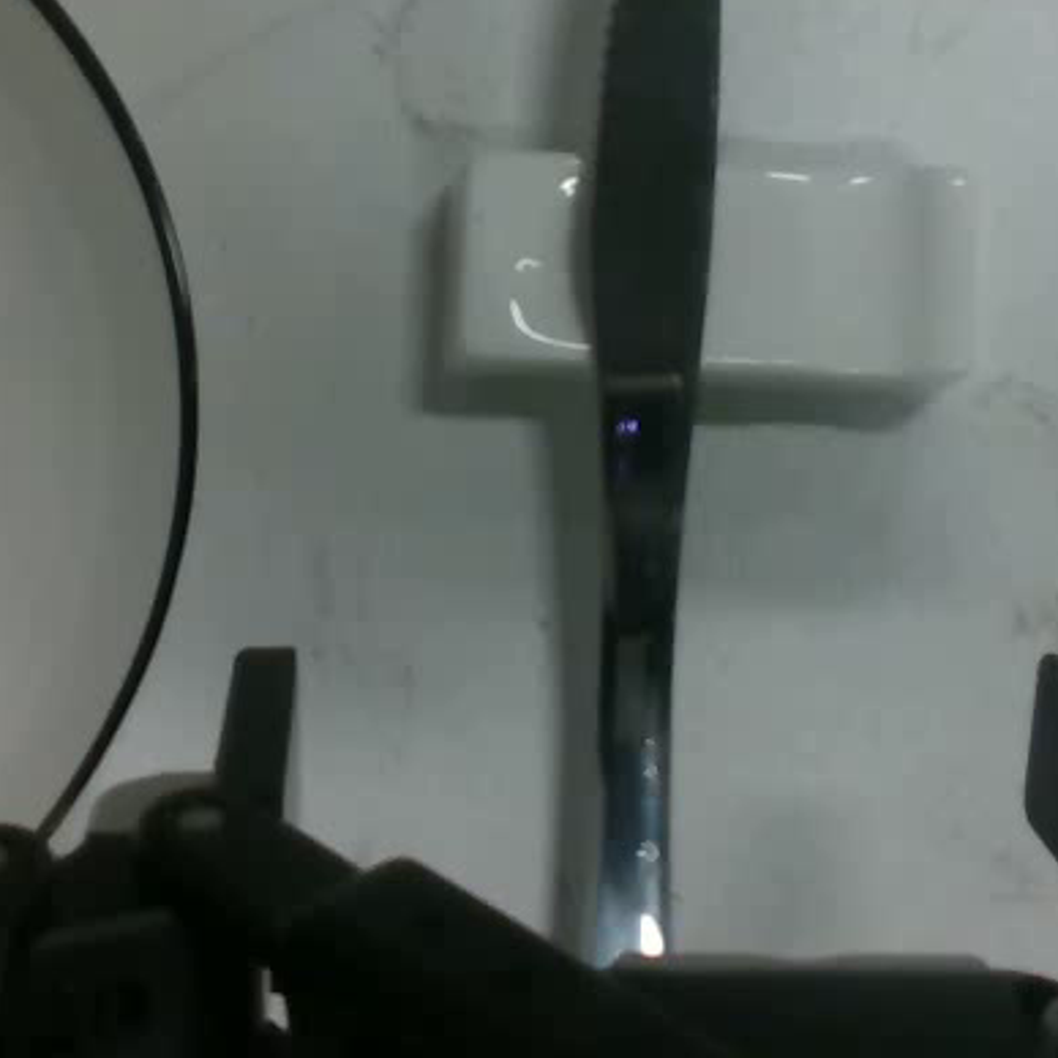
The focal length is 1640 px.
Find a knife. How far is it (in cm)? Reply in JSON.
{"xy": [655, 170], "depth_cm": 23.0}
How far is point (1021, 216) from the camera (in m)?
0.246
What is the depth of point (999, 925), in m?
0.234
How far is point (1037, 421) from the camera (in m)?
0.242
